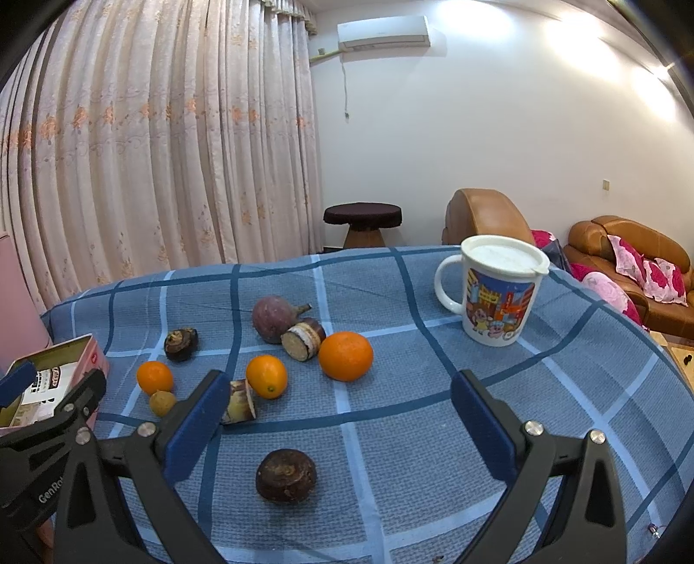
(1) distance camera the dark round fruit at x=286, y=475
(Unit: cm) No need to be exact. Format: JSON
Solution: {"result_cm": 12}
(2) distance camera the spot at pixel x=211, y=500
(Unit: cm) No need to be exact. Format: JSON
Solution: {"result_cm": 12}
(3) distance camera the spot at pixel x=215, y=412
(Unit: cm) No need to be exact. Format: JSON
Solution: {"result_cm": 9}
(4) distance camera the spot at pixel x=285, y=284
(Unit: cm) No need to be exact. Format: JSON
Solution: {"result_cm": 31}
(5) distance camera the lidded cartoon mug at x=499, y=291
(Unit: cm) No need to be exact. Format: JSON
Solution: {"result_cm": 21}
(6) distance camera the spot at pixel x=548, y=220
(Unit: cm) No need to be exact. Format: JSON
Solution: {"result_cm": 184}
